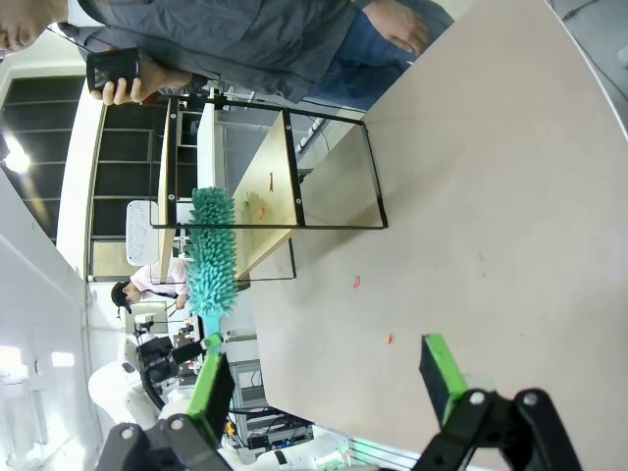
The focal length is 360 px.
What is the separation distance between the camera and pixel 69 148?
452.2 centimetres

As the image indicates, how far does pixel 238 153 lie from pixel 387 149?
5.856 feet

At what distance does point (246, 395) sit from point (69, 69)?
572.9 centimetres

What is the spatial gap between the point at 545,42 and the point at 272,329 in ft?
3.314

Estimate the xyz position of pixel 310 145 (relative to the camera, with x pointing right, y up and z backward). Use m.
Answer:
(-0.031, 0.742, -2.644)

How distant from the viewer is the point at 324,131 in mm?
2452

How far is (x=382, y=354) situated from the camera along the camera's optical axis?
581mm

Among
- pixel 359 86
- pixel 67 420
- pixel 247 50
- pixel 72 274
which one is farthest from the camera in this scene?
pixel 72 274

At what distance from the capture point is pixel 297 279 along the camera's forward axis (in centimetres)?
89.8

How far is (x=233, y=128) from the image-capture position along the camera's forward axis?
2.223 meters

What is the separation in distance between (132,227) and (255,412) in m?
2.138

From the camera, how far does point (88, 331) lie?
15.722 ft

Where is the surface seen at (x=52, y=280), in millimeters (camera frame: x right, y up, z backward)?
(-3300, -475, -3567)

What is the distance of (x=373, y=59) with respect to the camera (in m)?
0.691

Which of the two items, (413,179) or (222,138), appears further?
(222,138)

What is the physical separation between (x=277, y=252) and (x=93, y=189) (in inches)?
206.57

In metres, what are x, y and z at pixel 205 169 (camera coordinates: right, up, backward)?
(-0.703, 0.472, -2.174)

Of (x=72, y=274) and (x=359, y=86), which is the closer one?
(x=359, y=86)

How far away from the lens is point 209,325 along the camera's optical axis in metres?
0.686

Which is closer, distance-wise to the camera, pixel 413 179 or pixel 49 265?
pixel 413 179

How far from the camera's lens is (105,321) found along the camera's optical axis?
496.7cm

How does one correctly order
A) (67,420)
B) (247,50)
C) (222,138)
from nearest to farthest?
(247,50) < (222,138) < (67,420)

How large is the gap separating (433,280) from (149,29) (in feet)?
2.200
